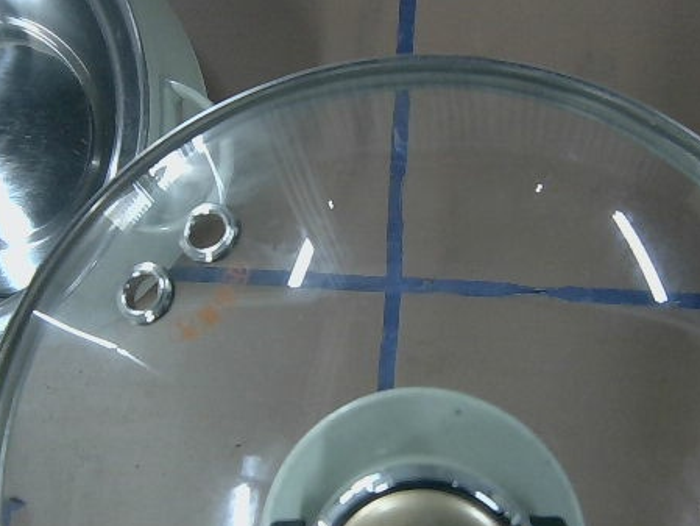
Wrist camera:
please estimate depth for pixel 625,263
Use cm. About 43.9 cm.
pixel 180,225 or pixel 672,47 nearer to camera Pixel 180,225.
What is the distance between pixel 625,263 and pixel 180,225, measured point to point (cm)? About 31.3 cm.
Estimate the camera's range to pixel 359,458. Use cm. About 14.8 cm.
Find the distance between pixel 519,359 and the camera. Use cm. About 44.9 cm.
